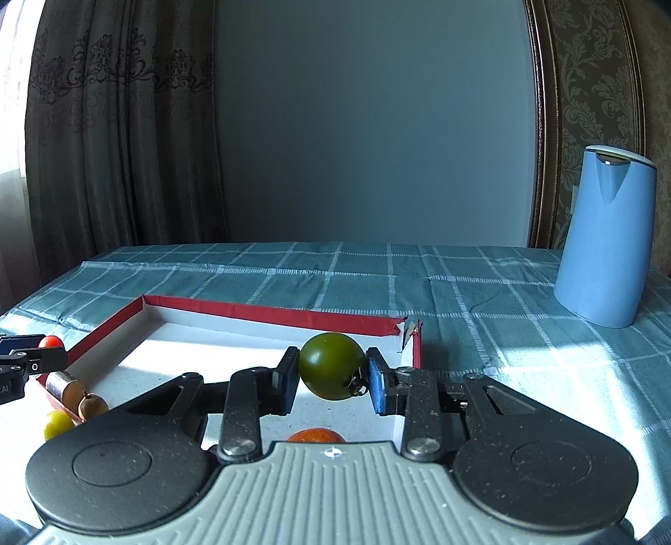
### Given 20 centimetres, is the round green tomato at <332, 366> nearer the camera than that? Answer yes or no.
Yes

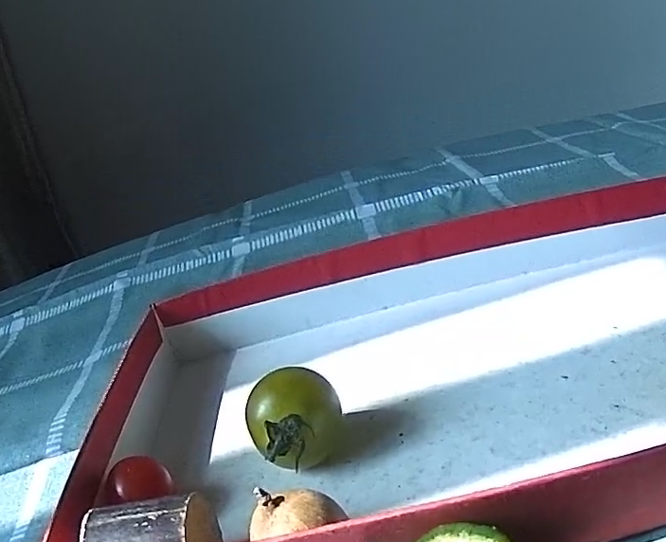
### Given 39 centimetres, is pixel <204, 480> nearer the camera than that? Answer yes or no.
Yes

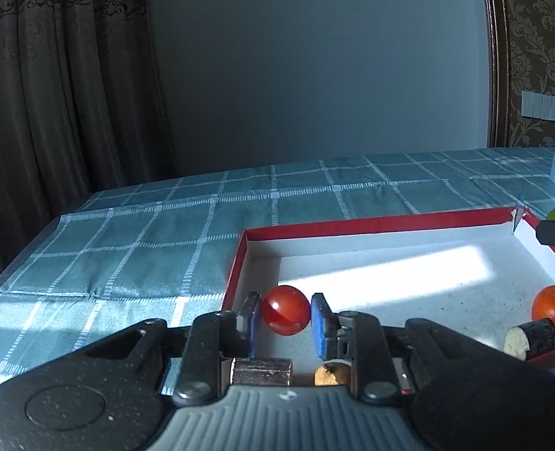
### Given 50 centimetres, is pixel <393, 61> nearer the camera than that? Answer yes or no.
No

